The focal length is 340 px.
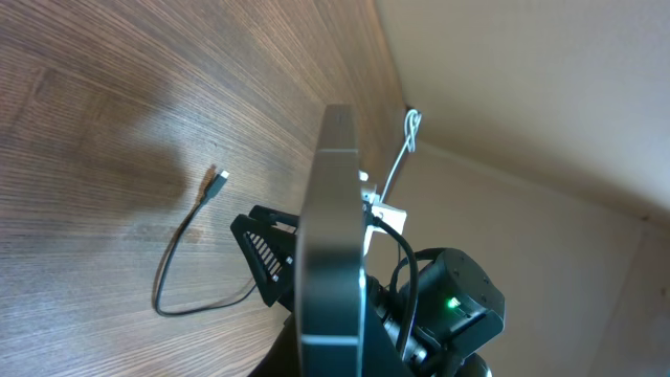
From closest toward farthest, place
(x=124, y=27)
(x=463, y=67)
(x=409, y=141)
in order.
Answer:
1. (x=124, y=27)
2. (x=463, y=67)
3. (x=409, y=141)

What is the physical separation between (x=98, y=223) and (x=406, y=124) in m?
0.757

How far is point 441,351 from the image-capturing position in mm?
279

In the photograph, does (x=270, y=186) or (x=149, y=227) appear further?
(x=270, y=186)

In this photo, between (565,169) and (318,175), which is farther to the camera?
(565,169)

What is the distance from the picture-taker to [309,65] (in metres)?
0.413

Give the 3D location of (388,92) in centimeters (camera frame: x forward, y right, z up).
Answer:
(68.7, 10.7, 19.5)

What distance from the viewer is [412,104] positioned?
2.672 ft

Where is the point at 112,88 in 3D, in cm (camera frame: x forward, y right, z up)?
(22.5, -14.9, 6.7)

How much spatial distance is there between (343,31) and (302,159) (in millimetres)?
181

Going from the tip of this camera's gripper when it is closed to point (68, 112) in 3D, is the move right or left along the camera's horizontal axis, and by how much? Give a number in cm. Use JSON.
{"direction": "left", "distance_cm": 16.5}

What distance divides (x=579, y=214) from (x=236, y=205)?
921 mm

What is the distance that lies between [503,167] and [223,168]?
82.4cm

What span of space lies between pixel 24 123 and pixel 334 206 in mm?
222

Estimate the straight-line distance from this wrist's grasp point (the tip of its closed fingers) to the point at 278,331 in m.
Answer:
0.657

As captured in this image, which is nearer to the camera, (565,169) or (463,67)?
(463,67)

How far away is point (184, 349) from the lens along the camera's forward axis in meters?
0.422

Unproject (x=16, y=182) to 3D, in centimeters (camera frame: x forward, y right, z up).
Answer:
(20.0, -19.0, 0.4)

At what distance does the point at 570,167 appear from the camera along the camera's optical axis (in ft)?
2.447

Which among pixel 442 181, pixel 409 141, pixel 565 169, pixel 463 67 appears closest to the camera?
pixel 463 67

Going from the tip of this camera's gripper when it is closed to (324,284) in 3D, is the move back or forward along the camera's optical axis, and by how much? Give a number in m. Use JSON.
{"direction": "back", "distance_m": 0.038}

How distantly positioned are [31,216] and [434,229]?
3.104ft

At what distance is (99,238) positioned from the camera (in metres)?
0.260

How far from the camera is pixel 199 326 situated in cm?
42.9

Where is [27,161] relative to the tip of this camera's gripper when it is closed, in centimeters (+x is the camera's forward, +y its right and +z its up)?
(10.5, -18.3, 5.0)

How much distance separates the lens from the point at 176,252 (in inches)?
13.38

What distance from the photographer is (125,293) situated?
0.995ft
